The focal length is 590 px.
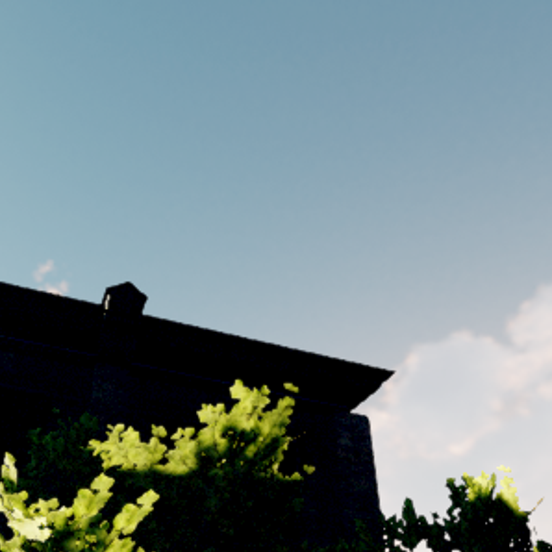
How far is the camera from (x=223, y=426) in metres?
6.15

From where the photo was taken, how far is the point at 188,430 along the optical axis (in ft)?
20.6

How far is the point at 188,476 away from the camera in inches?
235

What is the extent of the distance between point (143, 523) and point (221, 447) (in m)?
1.16

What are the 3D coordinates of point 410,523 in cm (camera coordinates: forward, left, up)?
(833, -190, -357)

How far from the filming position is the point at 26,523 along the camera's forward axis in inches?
153

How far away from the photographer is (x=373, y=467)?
11.9 metres

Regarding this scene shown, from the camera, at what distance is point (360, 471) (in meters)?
11.7

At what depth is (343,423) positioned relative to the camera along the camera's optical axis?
1225 cm

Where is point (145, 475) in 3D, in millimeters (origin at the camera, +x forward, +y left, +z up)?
(5725, 1333, -2074)

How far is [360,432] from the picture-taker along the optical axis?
12286 mm

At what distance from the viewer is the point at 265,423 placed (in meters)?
6.41

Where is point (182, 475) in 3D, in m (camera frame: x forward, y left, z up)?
(5.94, 0.98, -2.14)
